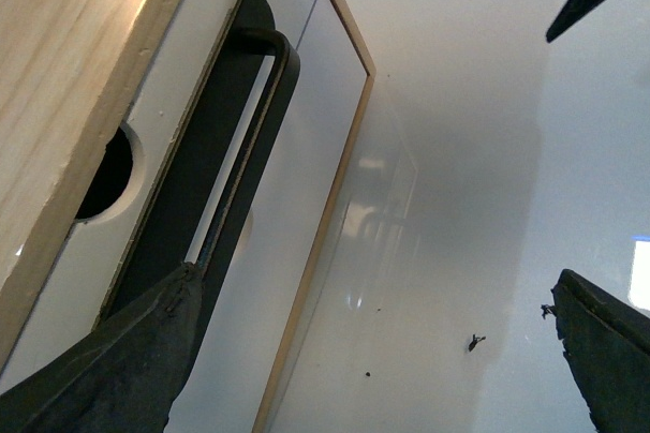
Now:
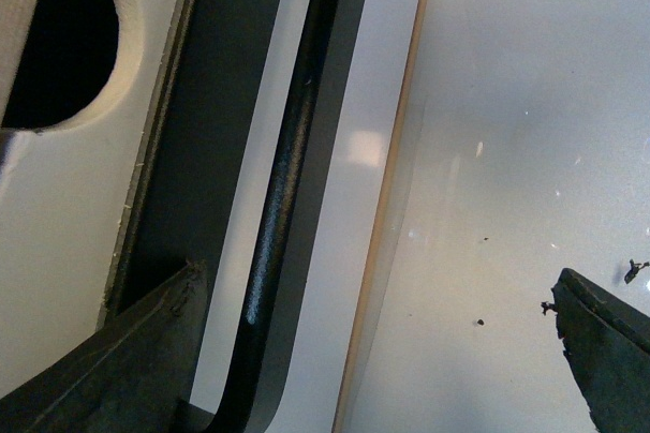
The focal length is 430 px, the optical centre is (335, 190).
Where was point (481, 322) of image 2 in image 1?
[368, 374]
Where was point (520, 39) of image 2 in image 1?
[421, 163]
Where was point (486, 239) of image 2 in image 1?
[379, 310]
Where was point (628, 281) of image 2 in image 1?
[470, 349]
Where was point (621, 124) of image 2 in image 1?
[479, 235]
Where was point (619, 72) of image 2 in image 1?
[481, 197]
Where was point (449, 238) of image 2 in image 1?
[354, 306]
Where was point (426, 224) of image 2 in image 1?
[339, 293]
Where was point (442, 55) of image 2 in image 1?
[366, 167]
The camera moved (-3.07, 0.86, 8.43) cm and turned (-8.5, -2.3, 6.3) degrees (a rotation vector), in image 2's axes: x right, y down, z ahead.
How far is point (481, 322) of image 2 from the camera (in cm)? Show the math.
Same point in image 1: (368, 374)
Lens distortion: small
Without the rotation = (368, 374) rotated by (8.5, 2.3, -6.3) degrees = (399, 298)
Parallax in x = 399 - 481 = -82 px
Pixels from centre = 399 - 335 = 64 px
Depth = (focal length · move right - pixels from centre · move ahead) / parallax = (430 · (-3.07) - 64 · 8.43) / (-82) = (-1320.1 - 539.52) / (-82) = -1859.62 / (-82) = 22.7 cm
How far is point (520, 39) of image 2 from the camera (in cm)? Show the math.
Same point in image 1: (421, 163)
Lens distortion: small
Without the rotation = (421, 163) rotated by (8.5, 2.3, -6.3) degrees = (434, 87)
Parallax in x = 434 - 520 = -86 px
Pixels from centre = 434 - 335 = 99 px
Depth = (focal length · move right - pixels from centre · move ahead) / parallax = (430 · (-3.07) - 99 · 8.43) / (-86) = (-1320.1 - 834.57) / (-86) = -2154.67 / (-86) = 25.1 cm
